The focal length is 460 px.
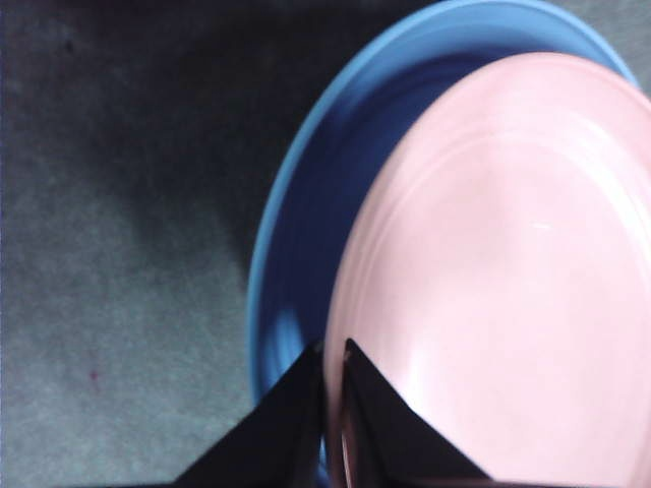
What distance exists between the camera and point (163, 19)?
160mm

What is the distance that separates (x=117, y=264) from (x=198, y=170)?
4.3cm

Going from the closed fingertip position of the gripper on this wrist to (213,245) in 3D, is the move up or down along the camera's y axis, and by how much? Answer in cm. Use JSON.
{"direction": "up", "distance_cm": 2.9}

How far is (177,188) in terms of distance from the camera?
6.50 inches

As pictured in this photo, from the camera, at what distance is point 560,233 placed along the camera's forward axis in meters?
0.182

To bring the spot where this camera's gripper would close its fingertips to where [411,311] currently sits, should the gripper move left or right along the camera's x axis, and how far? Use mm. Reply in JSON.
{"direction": "right", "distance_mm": 26}

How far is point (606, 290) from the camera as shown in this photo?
19.4 centimetres

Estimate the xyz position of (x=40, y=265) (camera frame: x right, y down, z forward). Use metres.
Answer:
(-0.097, 0.007, 0.154)

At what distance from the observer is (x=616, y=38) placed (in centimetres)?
21.4

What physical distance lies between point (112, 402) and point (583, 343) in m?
0.183

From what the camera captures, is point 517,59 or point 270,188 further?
point 270,188

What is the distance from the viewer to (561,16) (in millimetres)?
199

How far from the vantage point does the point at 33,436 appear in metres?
0.158

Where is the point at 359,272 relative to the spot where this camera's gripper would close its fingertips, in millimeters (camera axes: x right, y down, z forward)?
(7, -21, 18)

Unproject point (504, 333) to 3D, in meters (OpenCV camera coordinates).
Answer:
(0.064, 0.034, 0.173)

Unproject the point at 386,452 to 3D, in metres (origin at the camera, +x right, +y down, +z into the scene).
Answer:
(0.008, 0.033, 0.074)

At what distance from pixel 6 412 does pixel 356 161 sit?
0.150m

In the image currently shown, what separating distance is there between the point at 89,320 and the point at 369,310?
9.7 cm

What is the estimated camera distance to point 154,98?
161 mm

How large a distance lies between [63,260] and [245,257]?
0.060 m

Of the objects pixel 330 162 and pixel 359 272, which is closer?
pixel 359 272

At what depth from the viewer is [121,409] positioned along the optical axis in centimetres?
16.5

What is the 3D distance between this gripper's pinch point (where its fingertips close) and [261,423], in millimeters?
43

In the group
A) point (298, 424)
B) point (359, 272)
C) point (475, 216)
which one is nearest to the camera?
point (298, 424)

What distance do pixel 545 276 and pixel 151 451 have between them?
162 millimetres

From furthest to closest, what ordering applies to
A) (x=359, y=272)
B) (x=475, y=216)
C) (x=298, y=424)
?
(x=475, y=216), (x=359, y=272), (x=298, y=424)
